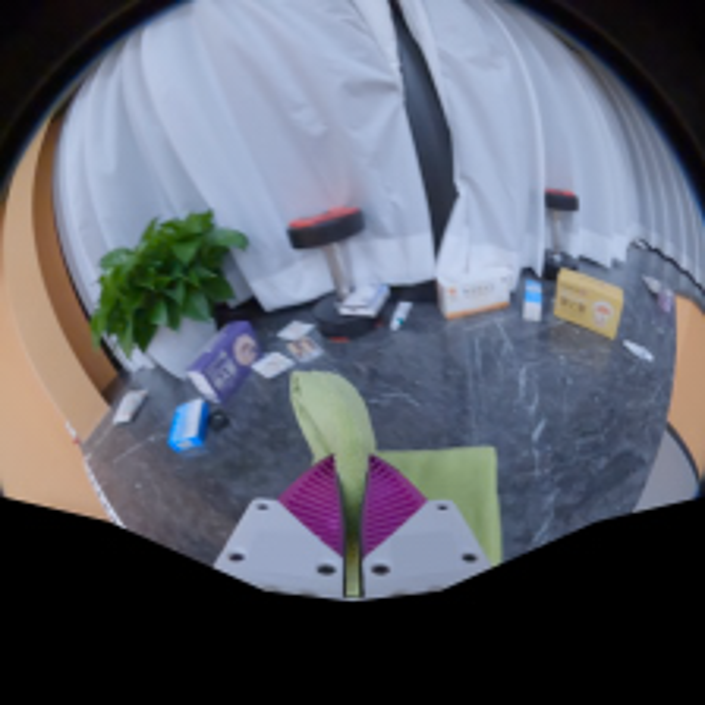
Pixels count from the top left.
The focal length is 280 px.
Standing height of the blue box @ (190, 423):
27 millimetres.
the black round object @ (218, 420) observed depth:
470 millimetres.
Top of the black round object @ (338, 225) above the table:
260 millimetres.
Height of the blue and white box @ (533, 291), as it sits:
42 millimetres.
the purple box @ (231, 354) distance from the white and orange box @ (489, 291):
578 millimetres.
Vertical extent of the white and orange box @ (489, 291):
74 millimetres.
